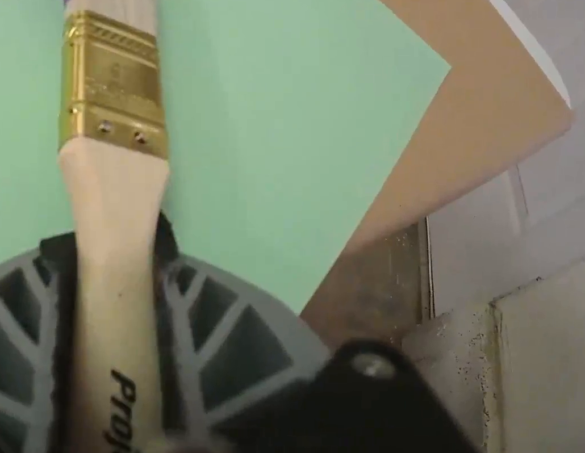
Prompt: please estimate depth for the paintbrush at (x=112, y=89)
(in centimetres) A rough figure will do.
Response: It's 13 centimetres away.

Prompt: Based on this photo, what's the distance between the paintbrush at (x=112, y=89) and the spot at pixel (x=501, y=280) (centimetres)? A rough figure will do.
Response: About 115 centimetres apart.

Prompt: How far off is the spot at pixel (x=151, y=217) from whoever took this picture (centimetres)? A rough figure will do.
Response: Estimated at 12 centimetres.

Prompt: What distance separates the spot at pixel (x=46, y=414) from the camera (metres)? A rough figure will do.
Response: Around 0.07 metres.

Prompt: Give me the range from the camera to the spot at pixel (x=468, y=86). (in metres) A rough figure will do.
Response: Looks like 0.26 metres.

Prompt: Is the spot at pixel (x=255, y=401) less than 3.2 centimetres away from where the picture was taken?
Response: no

